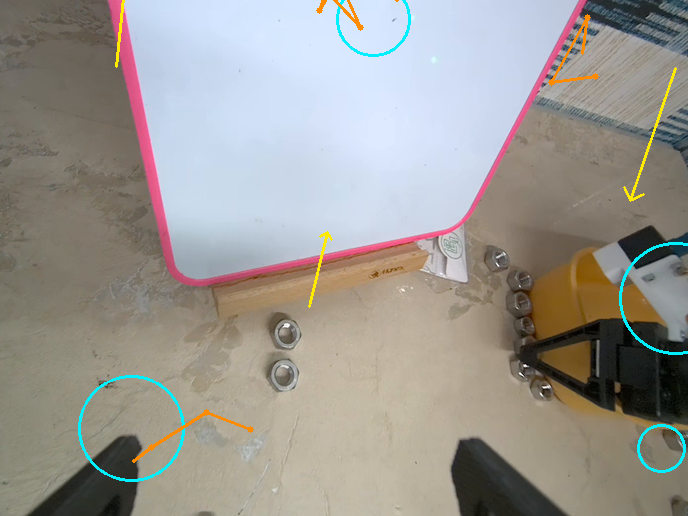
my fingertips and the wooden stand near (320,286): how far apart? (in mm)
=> 173 mm
